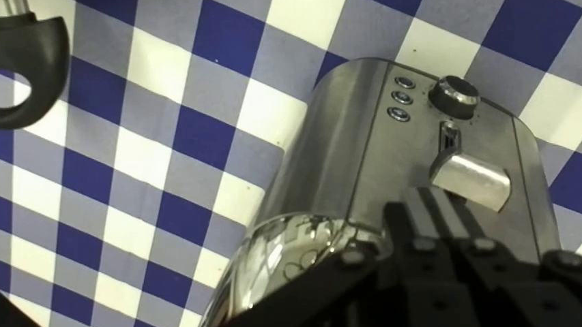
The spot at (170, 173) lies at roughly 40.2 cm from the camera.
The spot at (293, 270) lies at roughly 18.8 cm from the camera.
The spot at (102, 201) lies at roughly 43.5 cm from the camera.
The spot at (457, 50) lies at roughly 29.8 cm from the camera.
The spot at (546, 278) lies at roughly 11.5 cm from the camera.
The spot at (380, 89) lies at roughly 26.1 cm from the camera.
